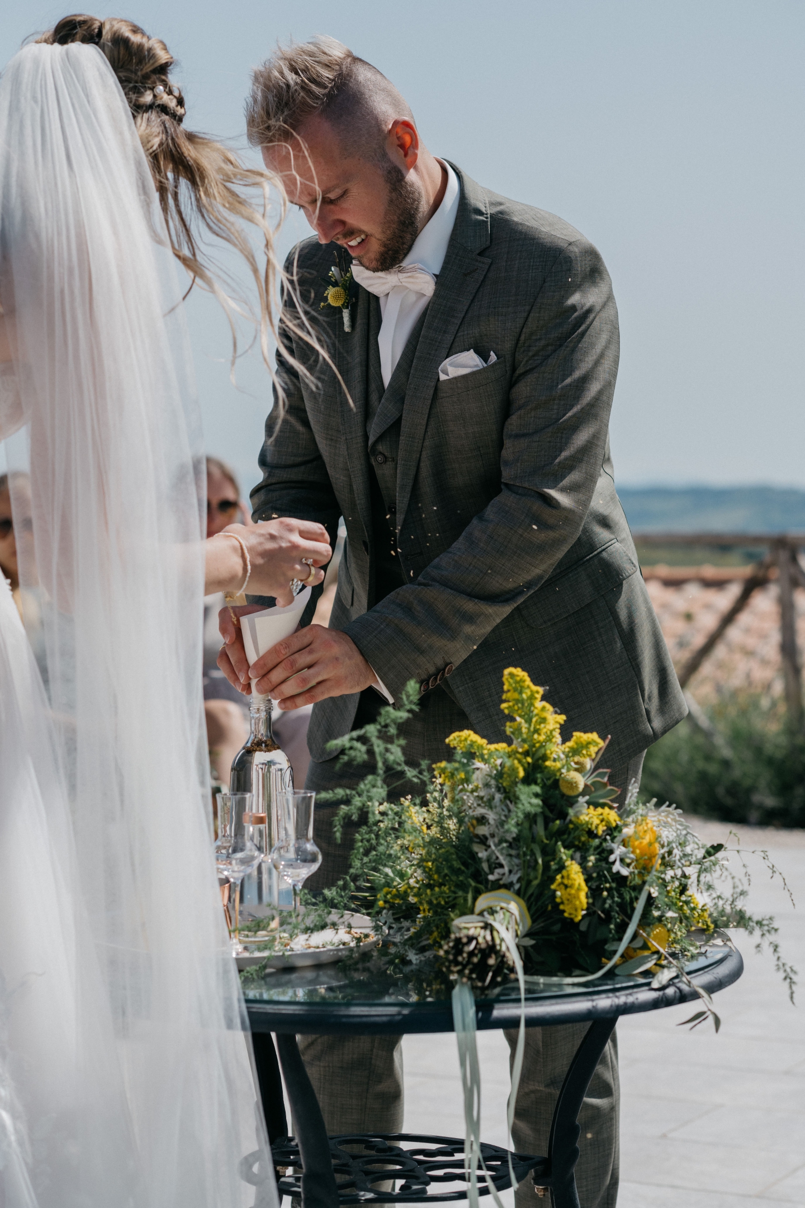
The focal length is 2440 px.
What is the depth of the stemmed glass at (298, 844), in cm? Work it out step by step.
Edge pixels: (285, 791), (297, 913)
True size ≈ 14.3 cm
Size in pixels = sqrt((297 - 285)^2 + (913 - 791)^2) = 123 px
Depth = focal length * true size / size in pixels = 2440 * 14.3 / 123 = 283.7 cm
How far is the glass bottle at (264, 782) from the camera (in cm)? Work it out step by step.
Edge pixels: (261, 696), (261, 904)
True size ≈ 25.0 cm
Size in pixels = 904 - 696 = 208 px
Depth = focal length * true size / size in pixels = 2440 * 25.0 / 208 = 293.3 cm
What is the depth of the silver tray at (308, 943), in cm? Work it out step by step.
Edge pixels: (234, 950), (375, 934)
True size ≈ 16.2 cm
Size in pixels = sqrt((375 - 234)^2 + (950 - 934)^2) = 142 px
Depth = focal length * true size / size in pixels = 2440 * 16.2 / 142 = 278.4 cm
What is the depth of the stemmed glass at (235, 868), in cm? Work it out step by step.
Edge pixels: (224, 793), (237, 939)
True size ≈ 17.1 cm
Size in pixels = sqrt((237 - 224)^2 + (939 - 793)^2) = 147 px
Depth = focal length * true size / size in pixels = 2440 * 17.1 / 147 = 283.8 cm
